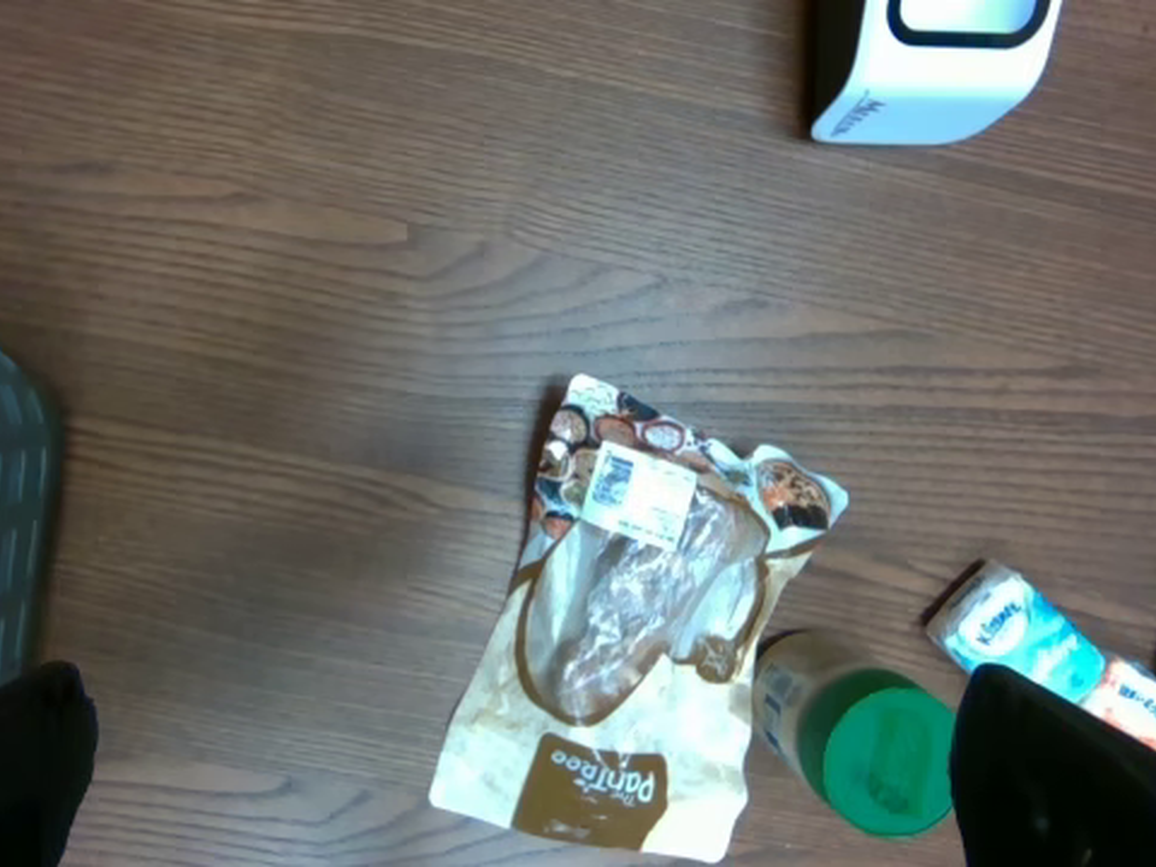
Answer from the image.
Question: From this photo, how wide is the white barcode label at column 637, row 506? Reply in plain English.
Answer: About 1.9 in.

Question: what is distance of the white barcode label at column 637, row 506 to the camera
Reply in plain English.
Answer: Roughly 14.5 in.

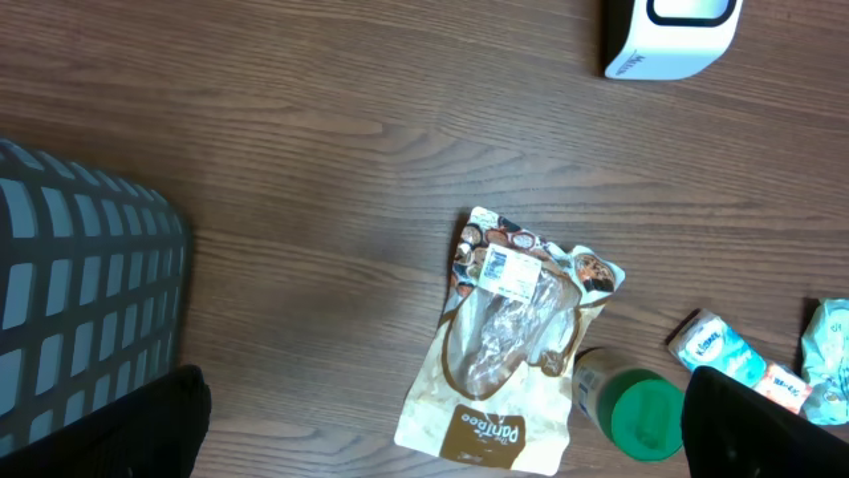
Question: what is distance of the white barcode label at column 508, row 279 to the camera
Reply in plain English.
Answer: Roughly 14.5 in.

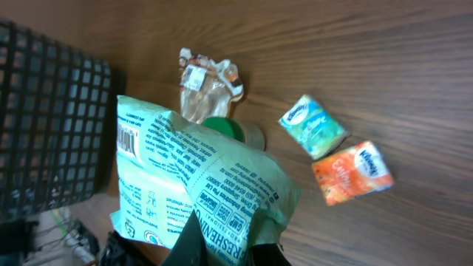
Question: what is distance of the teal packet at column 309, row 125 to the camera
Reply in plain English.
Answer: Roughly 11.6 in.

